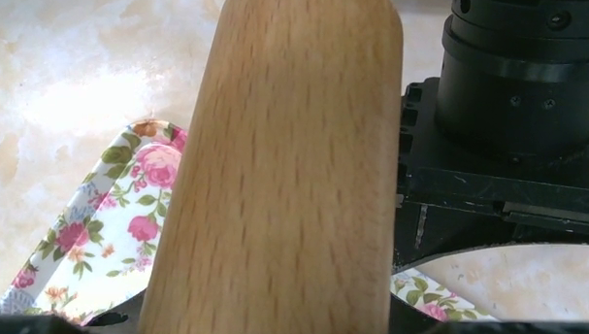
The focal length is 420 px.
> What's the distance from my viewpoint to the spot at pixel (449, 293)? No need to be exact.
24 centimetres
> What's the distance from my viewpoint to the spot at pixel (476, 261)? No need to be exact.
26 centimetres
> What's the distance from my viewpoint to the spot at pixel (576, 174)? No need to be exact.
14 centimetres
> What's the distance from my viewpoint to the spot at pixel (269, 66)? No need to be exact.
8 centimetres
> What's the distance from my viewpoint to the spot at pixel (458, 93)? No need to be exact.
15 centimetres
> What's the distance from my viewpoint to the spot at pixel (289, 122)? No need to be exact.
8 centimetres
